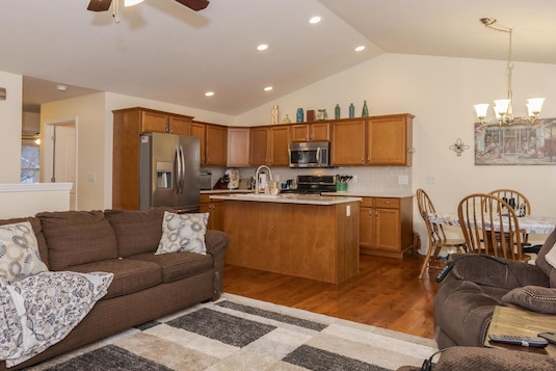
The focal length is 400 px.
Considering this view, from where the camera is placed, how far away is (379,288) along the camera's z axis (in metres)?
4.25

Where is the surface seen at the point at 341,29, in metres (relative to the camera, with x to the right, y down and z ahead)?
(0.81, -2.01, 5.21)

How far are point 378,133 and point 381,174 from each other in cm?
71

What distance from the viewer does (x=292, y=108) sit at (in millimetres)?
7435

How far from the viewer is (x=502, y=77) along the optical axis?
220 inches

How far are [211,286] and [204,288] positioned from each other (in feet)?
0.30

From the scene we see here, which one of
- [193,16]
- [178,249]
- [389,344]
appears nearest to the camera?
[389,344]

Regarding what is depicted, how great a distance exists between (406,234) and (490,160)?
1.54 m

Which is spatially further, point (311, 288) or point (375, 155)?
point (375, 155)

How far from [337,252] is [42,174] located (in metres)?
5.57

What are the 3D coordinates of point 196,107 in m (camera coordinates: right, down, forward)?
(-1.45, -1.39, 7.10)

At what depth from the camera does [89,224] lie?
322cm

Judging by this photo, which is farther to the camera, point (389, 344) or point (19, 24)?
point (19, 24)

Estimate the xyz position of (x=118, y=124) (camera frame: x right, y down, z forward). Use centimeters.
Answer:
(-232, -90, 577)

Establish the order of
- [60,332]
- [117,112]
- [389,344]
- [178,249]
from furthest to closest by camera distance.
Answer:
[117,112] > [178,249] > [389,344] > [60,332]

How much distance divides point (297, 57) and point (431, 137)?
92.5 inches

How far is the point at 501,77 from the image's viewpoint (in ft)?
18.4

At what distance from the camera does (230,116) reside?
26.2ft

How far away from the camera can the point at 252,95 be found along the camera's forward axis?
7.04m

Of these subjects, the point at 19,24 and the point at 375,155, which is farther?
the point at 375,155

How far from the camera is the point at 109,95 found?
18.9ft

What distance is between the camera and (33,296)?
222 cm

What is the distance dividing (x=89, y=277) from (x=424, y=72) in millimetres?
5526
